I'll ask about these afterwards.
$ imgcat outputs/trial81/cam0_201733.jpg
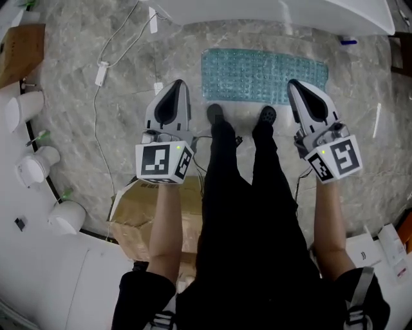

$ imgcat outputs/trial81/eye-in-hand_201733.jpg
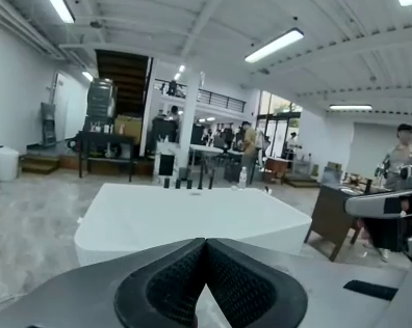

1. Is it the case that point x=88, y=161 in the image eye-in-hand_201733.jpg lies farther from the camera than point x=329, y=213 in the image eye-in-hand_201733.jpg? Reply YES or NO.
YES
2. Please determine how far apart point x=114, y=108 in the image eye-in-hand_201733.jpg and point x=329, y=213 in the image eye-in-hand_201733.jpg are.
About 4.36 metres
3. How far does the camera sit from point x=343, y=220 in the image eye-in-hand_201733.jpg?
About 1.27 metres
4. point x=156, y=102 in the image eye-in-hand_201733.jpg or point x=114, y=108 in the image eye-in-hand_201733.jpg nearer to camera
Point x=114, y=108 in the image eye-in-hand_201733.jpg
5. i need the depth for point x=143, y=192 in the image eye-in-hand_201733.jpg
About 1.10 metres
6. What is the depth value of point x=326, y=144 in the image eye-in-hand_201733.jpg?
About 4.99 metres
